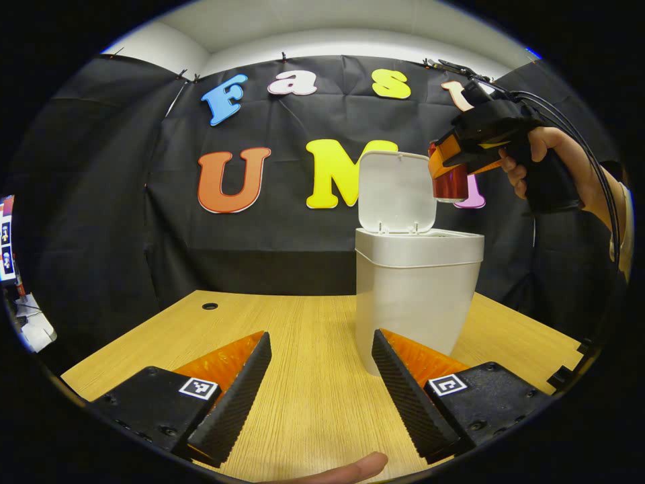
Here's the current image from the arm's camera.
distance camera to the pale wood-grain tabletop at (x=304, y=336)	43.9 centimetres
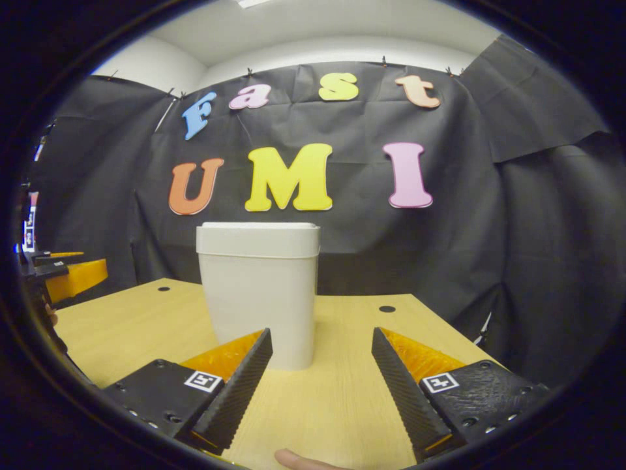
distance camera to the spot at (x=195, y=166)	85.6 centimetres
